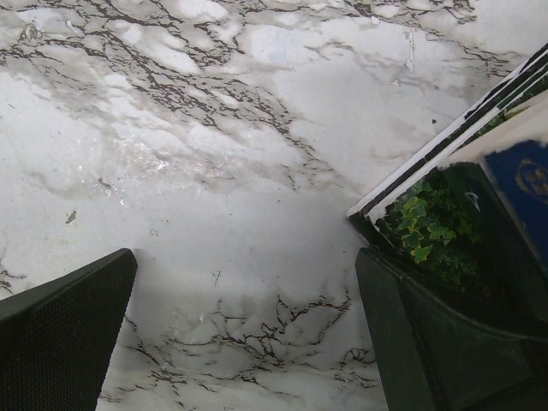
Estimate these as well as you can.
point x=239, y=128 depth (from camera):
154 mm
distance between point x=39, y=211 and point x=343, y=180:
127 mm
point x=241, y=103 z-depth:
154 mm
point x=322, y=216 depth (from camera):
155 mm
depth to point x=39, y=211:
150 mm
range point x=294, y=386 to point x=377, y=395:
35 mm
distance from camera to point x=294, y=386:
155 mm
